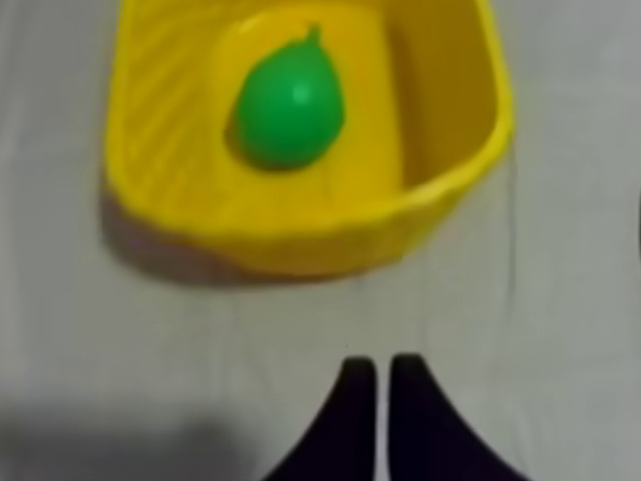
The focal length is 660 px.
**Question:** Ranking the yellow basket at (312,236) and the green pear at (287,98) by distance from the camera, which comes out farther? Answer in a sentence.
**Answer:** Depth comparison of the yellow basket at (312,236) and the green pear at (287,98): the farther is the green pear.

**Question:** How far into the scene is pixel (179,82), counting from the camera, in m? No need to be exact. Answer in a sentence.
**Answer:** Pixel (179,82) appears at a camera distance of 0.40 m.

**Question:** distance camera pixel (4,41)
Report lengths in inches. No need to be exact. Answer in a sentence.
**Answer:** The depth of pixel (4,41) is 19 in.

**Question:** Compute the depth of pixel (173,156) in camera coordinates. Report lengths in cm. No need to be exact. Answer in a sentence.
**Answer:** The camera sees pixel (173,156) at a depth of 37 cm.

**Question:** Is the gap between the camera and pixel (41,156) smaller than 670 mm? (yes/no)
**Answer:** Yes.

